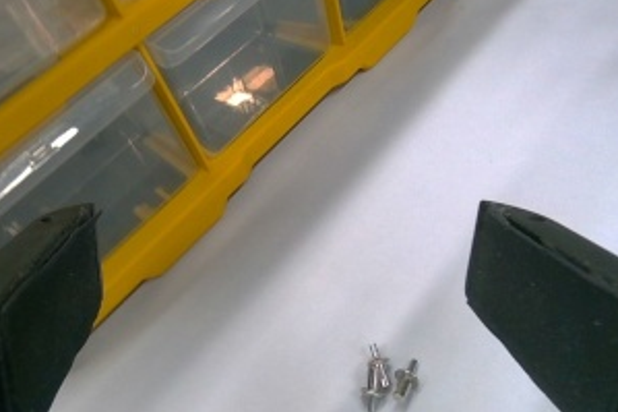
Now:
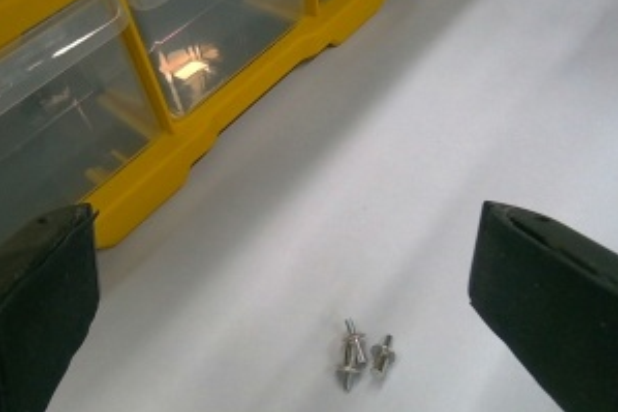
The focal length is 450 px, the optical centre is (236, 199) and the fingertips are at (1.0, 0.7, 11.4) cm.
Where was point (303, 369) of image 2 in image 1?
[329, 393]
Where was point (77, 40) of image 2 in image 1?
[113, 100]
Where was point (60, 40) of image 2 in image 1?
[99, 102]
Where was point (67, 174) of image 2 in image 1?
[118, 212]
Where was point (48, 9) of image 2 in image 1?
[85, 79]
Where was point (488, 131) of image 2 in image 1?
[524, 146]
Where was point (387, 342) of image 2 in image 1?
[411, 367]
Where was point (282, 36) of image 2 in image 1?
[310, 67]
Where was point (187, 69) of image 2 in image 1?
[234, 98]
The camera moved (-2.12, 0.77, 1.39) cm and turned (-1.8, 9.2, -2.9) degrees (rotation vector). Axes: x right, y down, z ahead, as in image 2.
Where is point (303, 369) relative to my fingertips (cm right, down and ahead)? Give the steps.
Same point in image 1: (329, 393)
Lens distortion: small
Without the rotation = (329, 393) rotated by (1.8, -9.2, 2.9) degrees = (246, 376)
Shift in x = 246 - 303 = -57 px
Pixels from centre = 246 - 236 = 10 px
Depth = (focal length × move right - pixels from centre × move ahead) / shift = (450 × (-2.12) - 10 × 1.39) / (-57) = (-954 - 13.9) / (-57) = -967.9 / (-57) = 17.0 cm
Right of the camera = (x - centre x) × depth / focal length = (303 - 236) × 17.0 / 450 = 2.5 cm
Down from the camera = (y - centre y) × depth / focal length = (369 - 199) × 17.0 / 450 = 6.4 cm
From the fingertips = (right, down, depth) - fingertips = (2.5, 6.4, 17.0) - (1.0, 0.7, 11.4) = (1.5, 5.7, 5.6) cm
Would closing now pinch that exact spot? no
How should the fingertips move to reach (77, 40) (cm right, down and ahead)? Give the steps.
Same point in image 1: (113, 100)
Lens distortion: small
Without the rotation = (113, 100) rotated by (1.8, -9.2, 2.9) degrees = (36, 70)
Shift in x = 36 - 77 = -41 px
Pixels from centre = 36 - 236 = -200 px
Depth = (focal length × move right - pixels from centre × move ahead) / shift = (450 × (-2.12) - (-200) × 1.39) / (-41) = (-954 - (-278)) / (-41) = -676 / (-41) = 16.5 cm
Right of the camera = (x - centre x) × depth / focal length = (77 - 236) × 16.5 / 450 = -5.8 cm
Down from the camera = (y - centre y) × depth / focal length = (40 - 199) × 16.5 / 450 = -5.8 cm
From the fingertips = (right, down, depth) - fingertips = (-5.8, -5.8, 16.5) - (1.0, 0.7, 11.4) = (-6.8, -6.5, 5.1) cm
Would closing now pinch that exact spot? no
